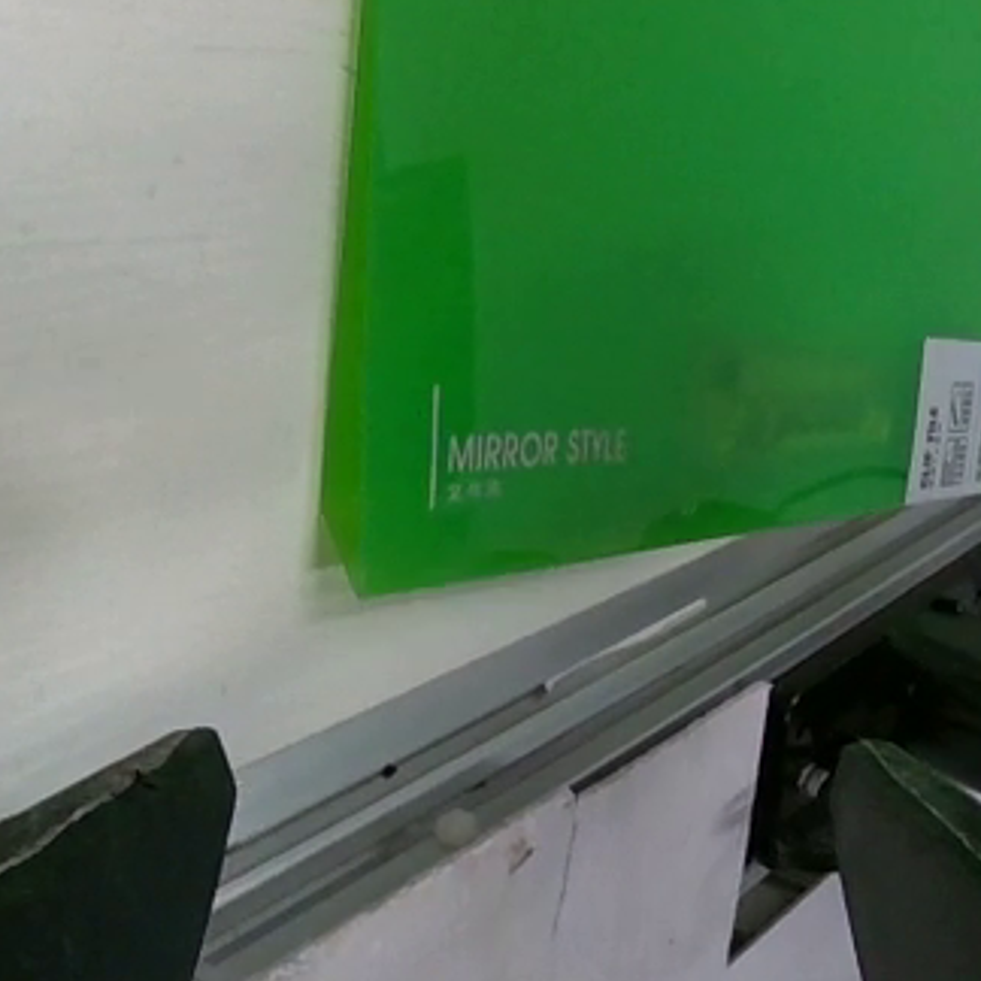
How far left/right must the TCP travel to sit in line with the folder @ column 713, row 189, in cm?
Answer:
right 3.7
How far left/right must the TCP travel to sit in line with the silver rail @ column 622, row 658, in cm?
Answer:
right 1.9
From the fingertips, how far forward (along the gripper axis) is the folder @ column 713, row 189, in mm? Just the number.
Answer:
167
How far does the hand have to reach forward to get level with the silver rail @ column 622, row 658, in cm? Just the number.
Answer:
11.2
